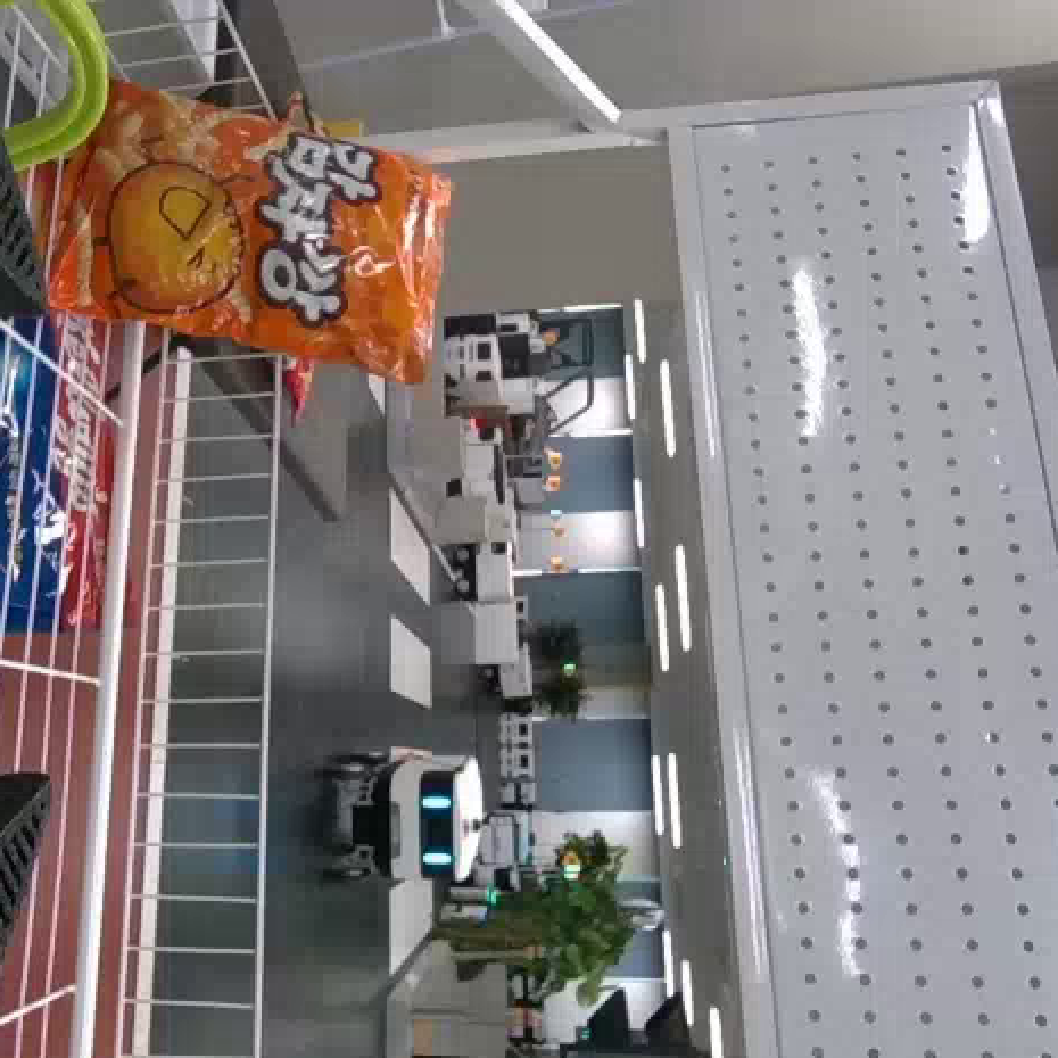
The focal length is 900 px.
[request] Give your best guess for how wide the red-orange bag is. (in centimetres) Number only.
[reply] 13.0
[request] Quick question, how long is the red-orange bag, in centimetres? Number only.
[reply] 21.8
